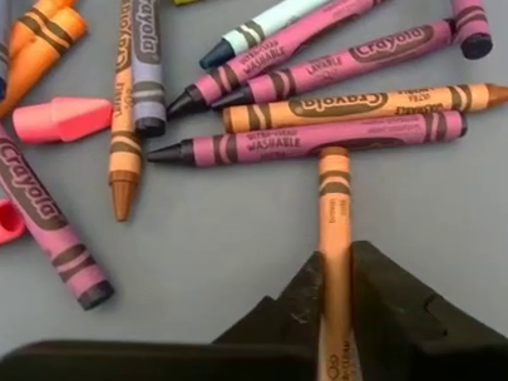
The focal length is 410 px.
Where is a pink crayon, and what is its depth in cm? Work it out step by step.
Location: (409, 44)
Opposite edges: (212, 106), (452, 30)
Apparent size = √((452 - 212)² + (106 - 30)²) = 252 px
True size ≈ 7.9 cm
Distance from the camera = focal length × true size / apparent size = 410 × 7.9 / 252 = 12.9 cm
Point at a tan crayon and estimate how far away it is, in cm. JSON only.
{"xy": [464, 98], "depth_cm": 11.8}
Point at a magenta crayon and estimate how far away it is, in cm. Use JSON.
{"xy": [74, 263], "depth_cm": 10.0}
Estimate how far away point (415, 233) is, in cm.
11.2
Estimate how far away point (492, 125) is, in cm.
12.3
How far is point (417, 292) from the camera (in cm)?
7.5
